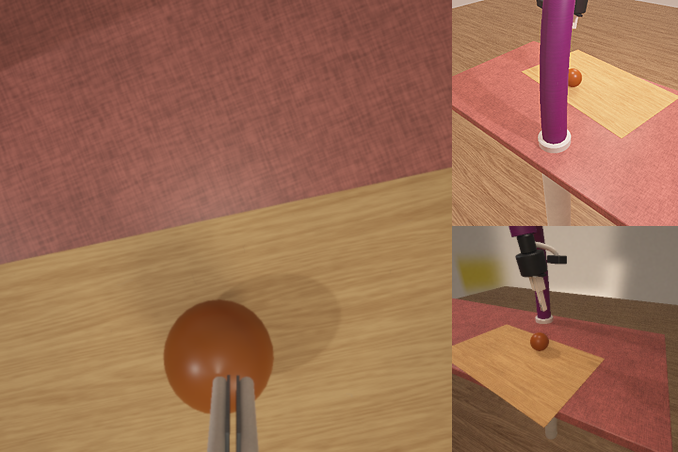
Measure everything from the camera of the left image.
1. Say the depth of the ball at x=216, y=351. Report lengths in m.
about 0.221 m
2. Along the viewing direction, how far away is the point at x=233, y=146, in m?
about 0.284 m
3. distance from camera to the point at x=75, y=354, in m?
about 0.285 m
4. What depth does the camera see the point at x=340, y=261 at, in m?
about 0.284 m
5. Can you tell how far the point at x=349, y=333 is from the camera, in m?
about 0.285 m
